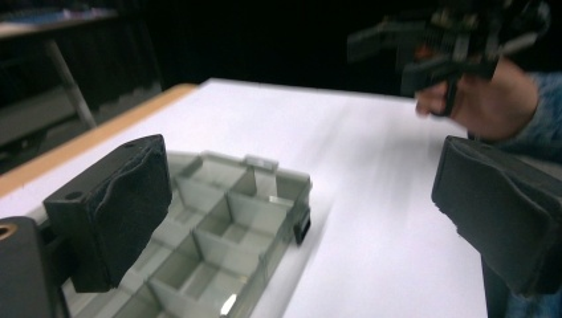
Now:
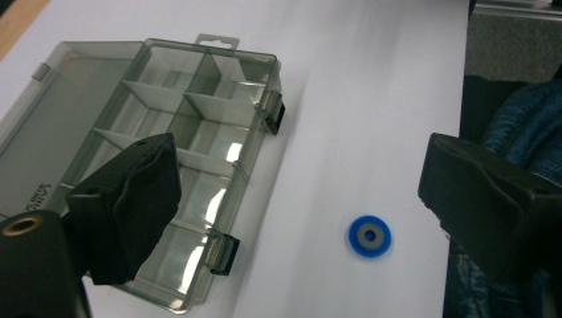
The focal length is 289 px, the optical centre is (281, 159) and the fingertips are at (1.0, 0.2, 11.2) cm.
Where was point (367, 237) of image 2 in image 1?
out of view
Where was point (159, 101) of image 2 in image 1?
[199, 199]
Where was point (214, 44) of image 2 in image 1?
[257, 163]
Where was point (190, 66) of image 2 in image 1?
[231, 180]
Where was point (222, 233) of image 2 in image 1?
out of view
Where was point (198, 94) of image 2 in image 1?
[238, 195]
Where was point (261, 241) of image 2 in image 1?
out of view
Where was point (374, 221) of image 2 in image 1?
out of view
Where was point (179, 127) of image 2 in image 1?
[208, 227]
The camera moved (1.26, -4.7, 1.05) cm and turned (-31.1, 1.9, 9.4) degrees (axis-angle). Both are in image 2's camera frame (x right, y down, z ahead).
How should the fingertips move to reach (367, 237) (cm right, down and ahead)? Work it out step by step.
Same point in image 1: out of view, so can't triangulate
Depth by eye ≈ 20.4 cm
Right of the camera = (x − centre x) × depth / focal length = (367 − 281) × 20.4 / 289 = 6.1 cm
Down from the camera = (y − centre y) × depth / focal length = (237 − 159) × 20.4 / 289 = 5.5 cm
Offset = (right, down, depth) − fingertips = (6.1, 5.5, 20.4) − (1.0, 0.2, 11.2) = (5.1, 5.3, 9.2) cm
Between the fingers? no
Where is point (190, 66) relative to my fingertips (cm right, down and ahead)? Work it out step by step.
Same point in image 1: (231, 180)
Lens distortion: small
Corrected for the turn = (231, 180) rotated by (31.1, -1.9, -9.4) degrees = (205, 23)
Shift in y = 23 − 66 = -43 px
Pixels from centre = 23 − 159 = -136 px
Depth = (focal length × move down − pixels from centre × move ahead) / shift = (289 × (-4.7) − (-136) × 1.05) / (-43) = (-1358.3 − (-142.8)) / (-43) = -1215.5 / (-43) = 28.3 cm
Right of the camera = (x − centre x) × depth / focal length = (190 − 281) × 28.3 / 289 = -8.9 cm
Down from the camera = (y − centre y) × depth / focal length = (66 − 159) × 28.3 / 289 = -9.1 cm
Offset = (right, down, depth) − fingertips = (-8.9, -9.1, 28.3) − (1.0, 0.2, 11.2) = (-9.9, -9.3, 17.1) cm
Between the fingers? no
